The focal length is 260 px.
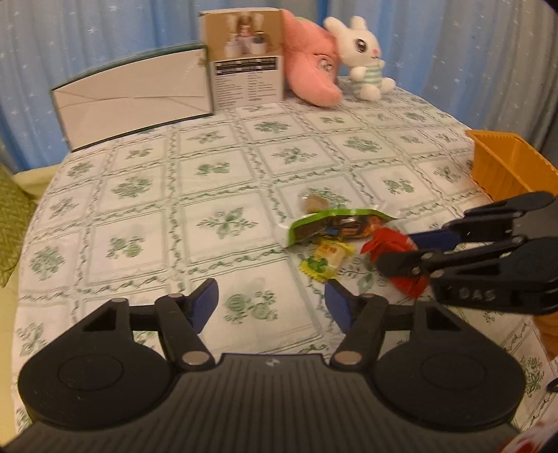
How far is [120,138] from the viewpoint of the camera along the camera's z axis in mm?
371

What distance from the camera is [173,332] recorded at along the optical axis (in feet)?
0.23

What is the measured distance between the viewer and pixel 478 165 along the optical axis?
27.7 centimetres

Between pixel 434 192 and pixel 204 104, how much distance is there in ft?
1.21

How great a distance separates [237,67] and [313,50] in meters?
0.15

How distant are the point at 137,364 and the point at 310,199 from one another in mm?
210

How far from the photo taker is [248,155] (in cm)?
31.7

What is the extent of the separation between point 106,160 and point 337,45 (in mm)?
457

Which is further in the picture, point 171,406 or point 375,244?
point 375,244

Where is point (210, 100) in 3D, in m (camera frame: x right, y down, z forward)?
(-0.103, -0.200, 0.395)

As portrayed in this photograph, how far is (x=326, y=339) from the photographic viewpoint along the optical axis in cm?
16.5

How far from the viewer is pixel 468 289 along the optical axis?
0.10 meters

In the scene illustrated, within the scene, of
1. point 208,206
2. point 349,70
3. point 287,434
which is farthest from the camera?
point 349,70

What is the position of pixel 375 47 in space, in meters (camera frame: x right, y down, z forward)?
(0.209, -0.350, 0.411)

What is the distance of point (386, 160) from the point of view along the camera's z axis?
1.035ft

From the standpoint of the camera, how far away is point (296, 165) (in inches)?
11.86

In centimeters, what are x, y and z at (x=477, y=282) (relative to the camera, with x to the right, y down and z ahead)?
(9.9, 3.0, 9.4)

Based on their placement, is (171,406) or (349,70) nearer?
(171,406)

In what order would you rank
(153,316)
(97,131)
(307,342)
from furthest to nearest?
1. (97,131)
2. (307,342)
3. (153,316)

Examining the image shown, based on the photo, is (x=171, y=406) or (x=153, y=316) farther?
(x=153, y=316)

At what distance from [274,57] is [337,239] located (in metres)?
0.35

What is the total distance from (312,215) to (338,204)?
0.07m

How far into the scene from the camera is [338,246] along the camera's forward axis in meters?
0.21
